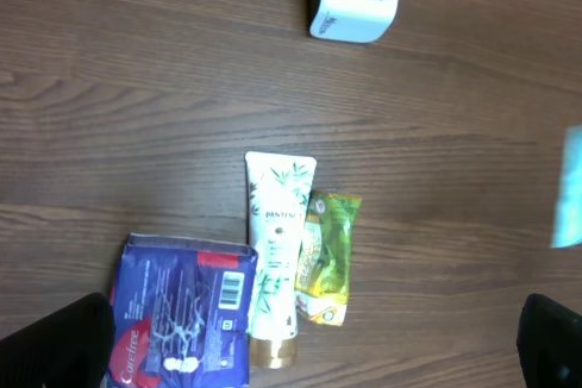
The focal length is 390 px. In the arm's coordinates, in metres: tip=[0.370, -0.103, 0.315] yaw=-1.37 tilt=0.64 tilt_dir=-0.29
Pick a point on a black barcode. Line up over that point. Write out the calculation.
Black barcode: at (232, 283)
Going straight down, the gripper lands at: (208, 243)
Offset right in the picture ≈ 0.021 m
Offset up in the picture ≈ -0.036 m
Picture right, in the arm's axes = (cos(yaw), sin(yaw)) = (cos(-1.37), sin(-1.37)) = (0.199, -0.980)
Picture up, in the arm's axes = (-sin(yaw), cos(yaw)) = (0.980, 0.199)
Move = offset right × picture right + offset up × picture up = 0.021 × (0.199, -0.980) + (-0.036) × (0.980, 0.199) = (-0.031, -0.028) m
Target = tip + move = (0.370, -0.103) + (-0.031, -0.028) = (0.339, -0.131) m
Length of the move = √((-0.031)² + (-0.028)²) = 0.042 m
Lined up before the move (within 0.02 m)? 0.042 ≥ 0.02, so no
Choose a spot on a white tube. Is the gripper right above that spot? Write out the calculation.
White tube: at (280, 173)
Going straight down, the gripper lands at: (208, 243)
Offset right in the picture ≈ 0.074 m
Offset up in the picture ≈ 0.072 m
Picture right, in the arm's axes = (cos(yaw), sin(yaw)) = (cos(-1.37), sin(-1.37)) = (0.199, -0.980)
Picture up, in the arm's axes = (-sin(yaw), cos(yaw)) = (0.980, 0.199)
Move = offset right × picture right + offset up × picture up = 0.074 × (0.199, -0.980) + 0.072 × (0.980, 0.199) = (0.085, -0.058) m
Target = tip + move = (0.370, -0.103) + (0.085, -0.058) = (0.455, -0.161) m
Length of the move = √(0.085² + (-0.058)²) = 0.103 m
Lined up (within 0.02 m)? 0.103 ≥ 0.02, so no
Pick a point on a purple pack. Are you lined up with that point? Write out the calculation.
Purple pack: at (182, 289)
Going straight down, the gripper lands at: (208, 243)
Offset right in the picture ≈ -0.022 m
Offset up in the picture ≈ -0.039 m
Picture right, in the arm's axes = (cos(yaw), sin(yaw)) = (cos(-1.37), sin(-1.37)) = (0.199, -0.980)
Picture up, in the arm's axes = (-sin(yaw), cos(yaw)) = (0.980, 0.199)
Move = offset right × picture right + offset up × picture up = -0.022 × (0.199, -0.980) + (-0.039) × (0.980, 0.199) = (-0.043, 0.014) m
Target = tip + move = (0.370, -0.103) + (-0.043, 0.014) = (0.327, -0.089) m
Length of the move = √((-0.043)² + 0.014²) = 0.045 m
Lined up (within 0.02 m)? 0.045 ≥ 0.02, so no
